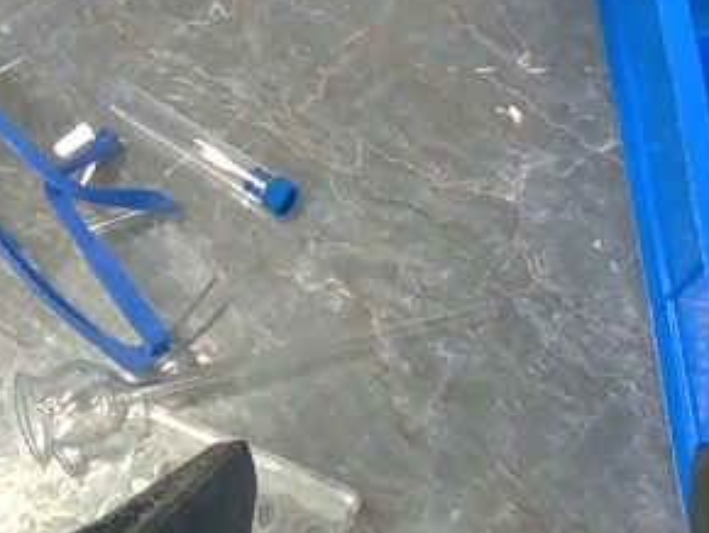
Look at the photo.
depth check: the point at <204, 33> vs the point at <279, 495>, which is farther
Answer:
point at <204, 33>
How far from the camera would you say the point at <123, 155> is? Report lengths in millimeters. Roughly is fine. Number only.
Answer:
392
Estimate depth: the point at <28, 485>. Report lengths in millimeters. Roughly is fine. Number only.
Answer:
352
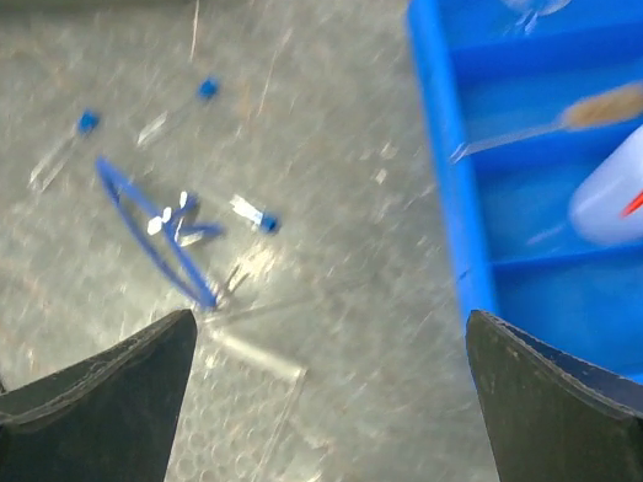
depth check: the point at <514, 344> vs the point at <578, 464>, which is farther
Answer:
point at <514, 344>
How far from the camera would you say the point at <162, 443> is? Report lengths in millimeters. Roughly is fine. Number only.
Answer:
122
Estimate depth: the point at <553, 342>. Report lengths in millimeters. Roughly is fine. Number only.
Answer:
353
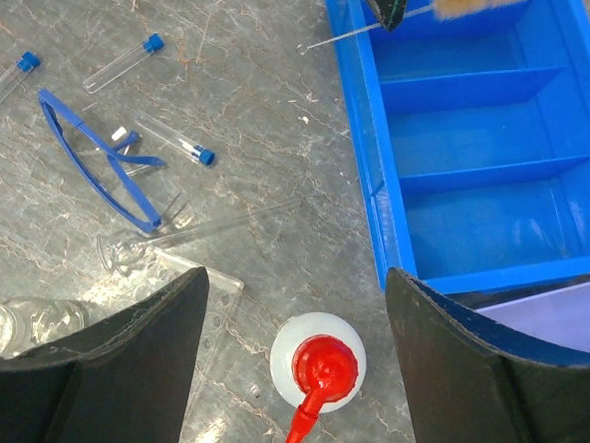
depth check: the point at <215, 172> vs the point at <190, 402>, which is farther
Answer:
point at <215, 172>
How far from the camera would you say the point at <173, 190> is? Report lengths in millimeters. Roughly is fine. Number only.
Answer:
355
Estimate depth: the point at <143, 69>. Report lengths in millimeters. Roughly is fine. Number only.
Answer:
382
